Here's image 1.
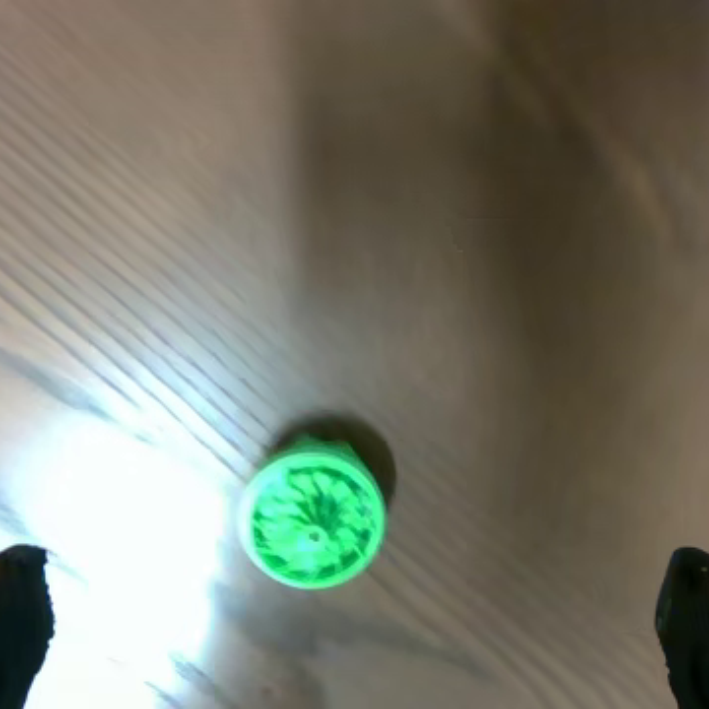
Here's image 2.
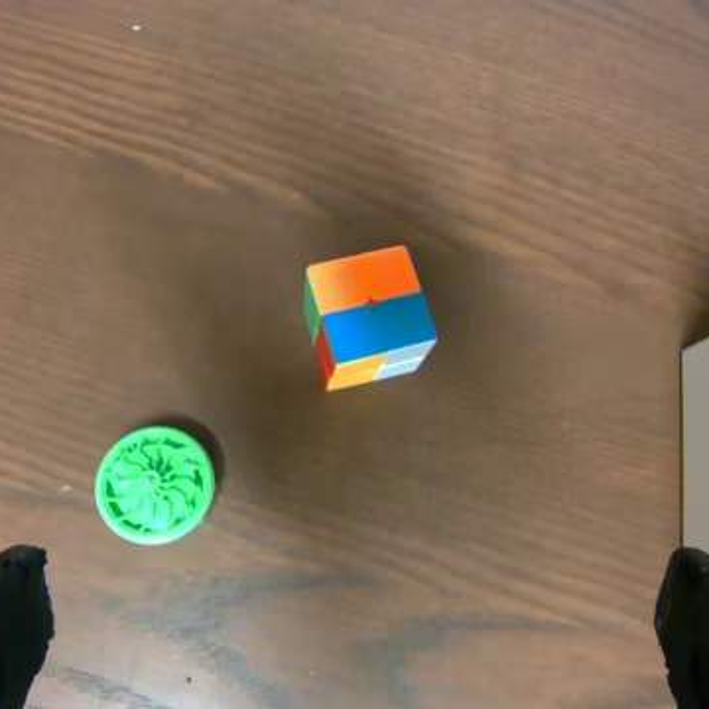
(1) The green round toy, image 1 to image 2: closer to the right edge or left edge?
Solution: left edge
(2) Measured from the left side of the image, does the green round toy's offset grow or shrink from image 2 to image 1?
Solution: grow
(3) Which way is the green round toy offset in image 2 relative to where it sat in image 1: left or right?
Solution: left
